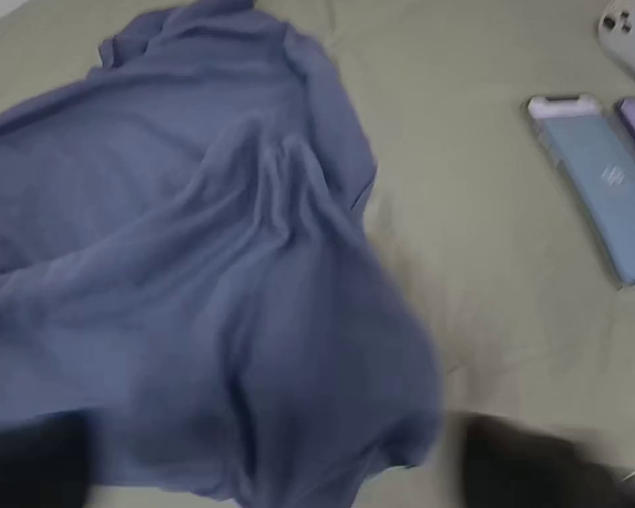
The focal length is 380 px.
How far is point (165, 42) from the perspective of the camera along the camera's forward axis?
0.308 m

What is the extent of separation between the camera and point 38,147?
0.261m

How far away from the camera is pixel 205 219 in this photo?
0.645ft

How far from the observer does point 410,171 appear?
0.689 feet

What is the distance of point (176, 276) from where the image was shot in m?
0.187

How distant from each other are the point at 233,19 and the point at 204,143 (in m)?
0.165

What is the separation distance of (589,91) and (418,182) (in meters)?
0.188

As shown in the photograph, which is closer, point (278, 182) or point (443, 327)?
point (443, 327)

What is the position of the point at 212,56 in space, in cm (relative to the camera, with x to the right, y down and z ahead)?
(-8.6, -16.9, 28.6)

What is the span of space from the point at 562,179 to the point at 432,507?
0.633ft

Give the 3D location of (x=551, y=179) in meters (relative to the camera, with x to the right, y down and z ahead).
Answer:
(0.143, -0.044, 0.201)

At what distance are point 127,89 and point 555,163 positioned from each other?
0.334 metres

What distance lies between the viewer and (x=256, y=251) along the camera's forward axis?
18.9cm

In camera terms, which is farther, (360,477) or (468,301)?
(468,301)

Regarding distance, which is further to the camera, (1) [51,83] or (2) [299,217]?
(1) [51,83]

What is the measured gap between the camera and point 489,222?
7.52 inches

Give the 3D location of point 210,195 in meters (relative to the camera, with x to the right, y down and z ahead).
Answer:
(-0.060, -0.034, 0.207)

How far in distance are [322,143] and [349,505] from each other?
19.2 centimetres

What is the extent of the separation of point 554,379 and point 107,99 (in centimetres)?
37.3

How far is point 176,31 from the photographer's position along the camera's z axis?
30.8 cm

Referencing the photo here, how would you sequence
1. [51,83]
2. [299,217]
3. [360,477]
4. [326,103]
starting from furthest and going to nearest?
[51,83] → [326,103] → [299,217] → [360,477]

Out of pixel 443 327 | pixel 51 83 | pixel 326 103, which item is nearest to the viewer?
pixel 443 327

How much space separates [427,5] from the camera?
0.978 ft
